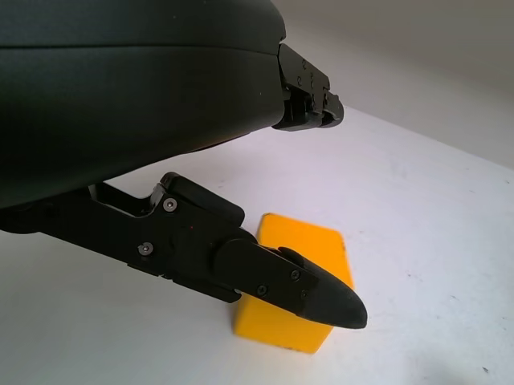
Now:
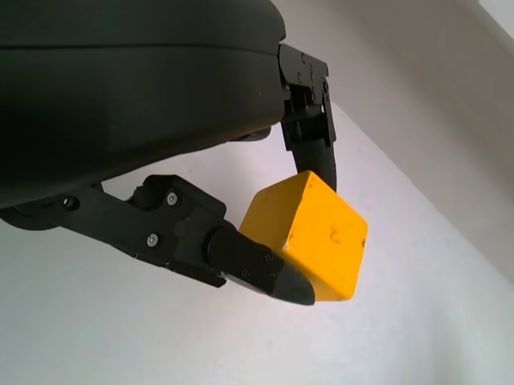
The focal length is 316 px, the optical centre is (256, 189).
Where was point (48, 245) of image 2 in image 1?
[118, 274]
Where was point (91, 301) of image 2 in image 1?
[171, 310]
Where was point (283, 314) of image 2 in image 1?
[360, 279]
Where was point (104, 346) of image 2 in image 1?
[196, 346]
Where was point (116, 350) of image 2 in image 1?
[208, 348]
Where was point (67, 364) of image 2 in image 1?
[167, 369]
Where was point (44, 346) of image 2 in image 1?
[142, 357]
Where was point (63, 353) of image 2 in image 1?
[160, 360]
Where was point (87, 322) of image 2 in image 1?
[173, 328]
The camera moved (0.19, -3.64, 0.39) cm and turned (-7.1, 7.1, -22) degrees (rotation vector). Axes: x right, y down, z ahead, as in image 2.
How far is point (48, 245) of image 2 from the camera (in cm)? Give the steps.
In image 1: (118, 274)
Lens distortion: small
With the camera's turn undone = (118, 274) rotated by (7.1, -7.1, 22) degrees = (56, 170)
Disparity in y = 170 - 245 = -75 px
Pixels from centre = 170 - 189 = -19 px
Depth = (focal length · move down - pixels from centre · move ahead) / disparity = (316 · (-3.64) - (-19) · 0.39) / (-75) = (-1150.24 - (-7.41)) / (-75) = -1142.83 / (-75) = 15.2 cm
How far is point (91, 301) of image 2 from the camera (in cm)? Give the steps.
In image 1: (171, 310)
Lens distortion: small
With the camera's turn undone = (171, 310) rotated by (7.1, -7.1, 22) degrees = (99, 224)
Disparity in y = 224 - 301 = -77 px
Pixels from centre = 224 - 189 = 35 px
Depth = (focal length · move down - pixels from centre · move ahead) / disparity = (316 · (-3.64) - 35 · 0.39) / (-77) = (-1150.24 - 13.65) / (-77) = -1163.89 / (-77) = 15.1 cm
